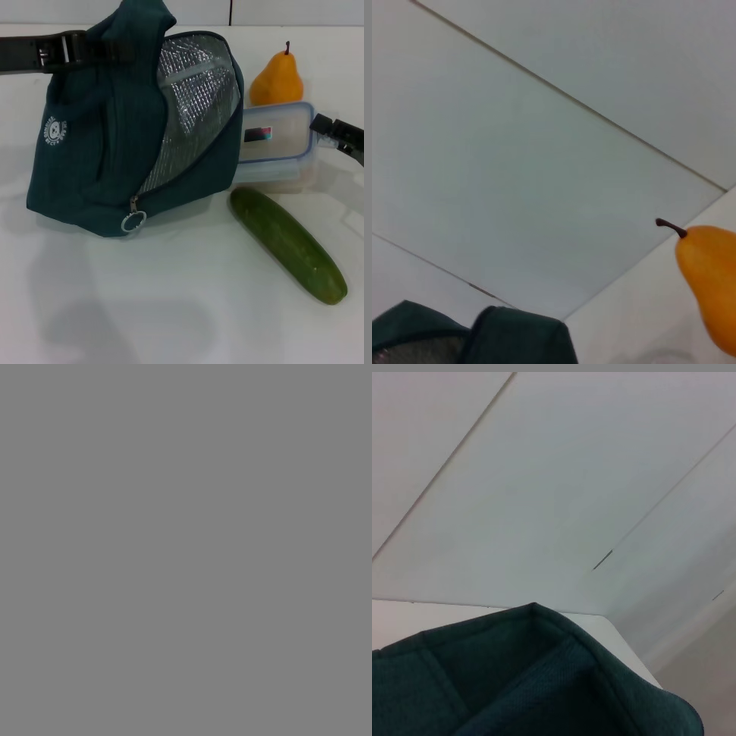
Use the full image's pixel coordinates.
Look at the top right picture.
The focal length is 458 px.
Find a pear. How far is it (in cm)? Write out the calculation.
Location: (731, 292)
Edge pixels: (714, 227), (714, 341)
Size in the image = 341 − 227 = 114 px
Physical size ≈ 6.8 cm
Distance from the camera = focal length × physical size / size in the image = 458 × 6.8 / 114 = 27.3 cm
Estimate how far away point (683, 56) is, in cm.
38.1
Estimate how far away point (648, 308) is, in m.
0.51
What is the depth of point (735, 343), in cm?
26.6
